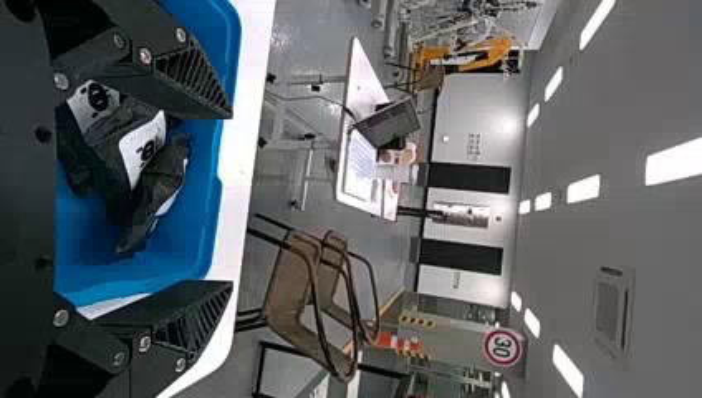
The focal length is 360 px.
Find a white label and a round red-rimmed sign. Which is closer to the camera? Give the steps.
White label: pixel (143, 143), depth ≈ 33.2 cm
Round red-rimmed sign: pixel (504, 350), depth ≈ 446.5 cm
Comparison: 33.2 < 446.5
Answer: white label
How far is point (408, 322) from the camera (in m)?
7.92
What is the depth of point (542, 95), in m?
7.68
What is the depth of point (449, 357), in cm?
758.3
